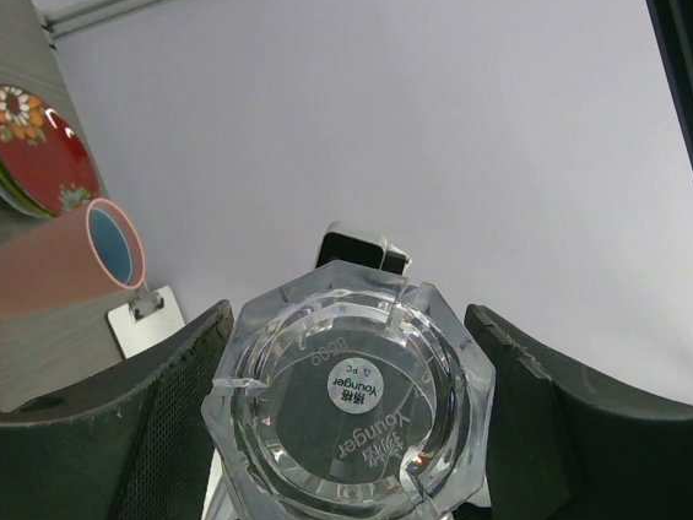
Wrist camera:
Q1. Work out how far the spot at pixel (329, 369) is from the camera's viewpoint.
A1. 11.3 centimeters

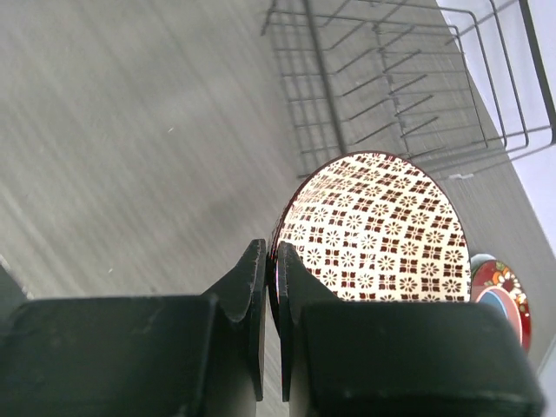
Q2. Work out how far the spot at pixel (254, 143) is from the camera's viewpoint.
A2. 37.3 centimeters

